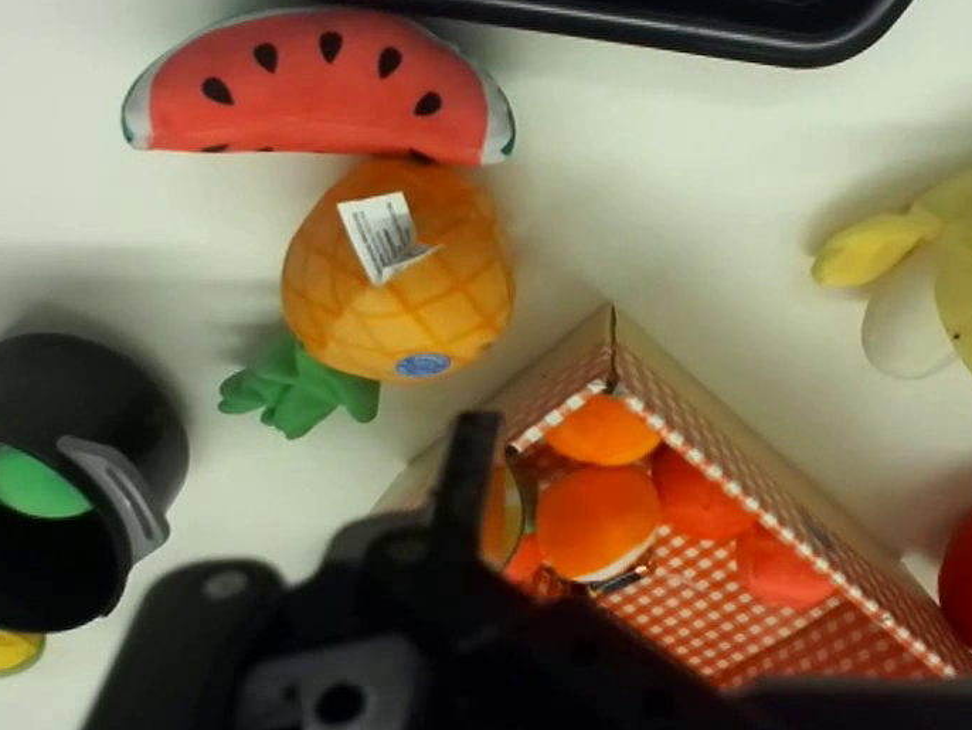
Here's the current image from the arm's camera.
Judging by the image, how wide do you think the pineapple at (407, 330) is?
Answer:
3.1 in
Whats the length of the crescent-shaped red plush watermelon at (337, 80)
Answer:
4.8 in
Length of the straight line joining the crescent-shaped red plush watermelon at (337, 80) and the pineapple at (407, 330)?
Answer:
3.6 in
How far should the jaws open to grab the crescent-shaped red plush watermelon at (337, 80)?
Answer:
2.0 in
